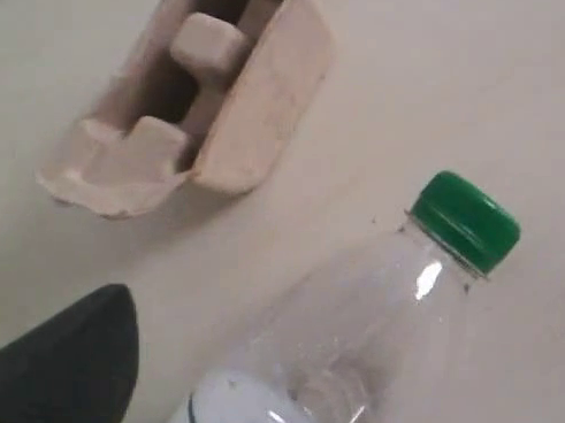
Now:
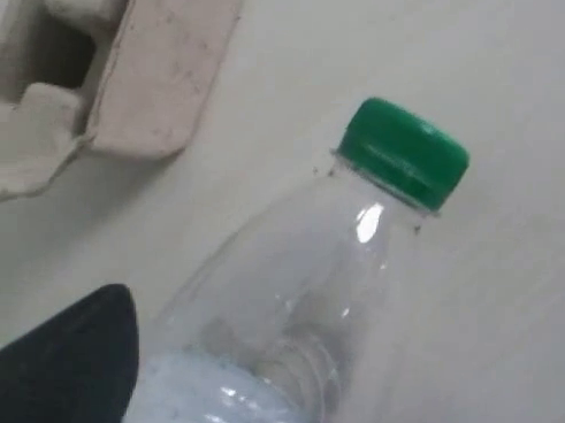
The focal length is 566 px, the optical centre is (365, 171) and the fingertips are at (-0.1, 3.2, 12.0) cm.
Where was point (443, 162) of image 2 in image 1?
[498, 233]
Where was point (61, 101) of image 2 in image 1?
[169, 135]
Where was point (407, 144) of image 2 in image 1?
[471, 214]
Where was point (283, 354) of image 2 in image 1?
[325, 385]
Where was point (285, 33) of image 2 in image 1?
[364, 97]
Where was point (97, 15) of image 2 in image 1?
[214, 66]
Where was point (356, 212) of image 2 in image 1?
[417, 266]
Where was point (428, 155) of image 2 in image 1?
[487, 226]
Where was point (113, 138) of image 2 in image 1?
[211, 174]
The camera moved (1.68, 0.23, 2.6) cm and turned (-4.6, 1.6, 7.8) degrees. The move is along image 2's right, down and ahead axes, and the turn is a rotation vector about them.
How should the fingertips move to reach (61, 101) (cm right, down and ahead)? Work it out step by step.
Match in image 1: (169, 135)
Lens distortion: small
Without the rotation = (169, 135) rotated by (4.6, -1.6, -7.8) degrees = (144, 117)
Parallax in x = 144 - 61 = 83 px
Pixels from centre = 144 - 365 = -221 px
Depth = (focal length * move right - pixels from centre * move ahead) / parallax = (566 * 1.68 - (-221) * 2.6) / 83 = (950.88 - (-574.6)) / 83 = 1525.48 / 83 = 18.4 cm
Right of the camera = (x - centre x) * depth / focal length = (61 - 365) * 18.4 / 566 = -9.9 cm
Down from the camera = (y - centre y) * depth / focal length = (101 - 171) * 18.4 / 566 = -2.3 cm
From the fingertips = (right, down, depth) - fingertips = (-9.9, -2.3, 18.4) - (-0.1, 3.2, 12.0) = (-9.8, -5.5, 6.4) cm
If I closed now, would that point be between the fingertips? no
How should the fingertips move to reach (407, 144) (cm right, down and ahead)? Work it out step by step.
Match in image 1: (471, 214)
Lens distortion: small
Without the rotation = (471, 214) rotated by (4.6, -1.6, -7.8) degrees = (456, 155)
Parallax in x = 456 - 407 = 49 px
Pixels from centre = 456 - 365 = 91 px
Depth = (focal length * move right - pixels from centre * move ahead) / parallax = (566 * 1.68 - 91 * 2.6) / 49 = (950.88 - 236.6) / 49 = 714.28 / 49 = 14.6 cm
Right of the camera = (x - centre x) * depth / focal length = (407 - 365) * 14.6 / 566 = 1.1 cm
Down from the camera = (y - centre y) * depth / focal length = (144 - 171) * 14.6 / 566 = -0.7 cm
From the fingertips = (right, down, depth) - fingertips = (1.1, -0.7, 14.6) - (-0.1, 3.2, 12.0) = (1.2, -3.9, 2.6) cm
If I closed now, would that point be between the fingertips? no
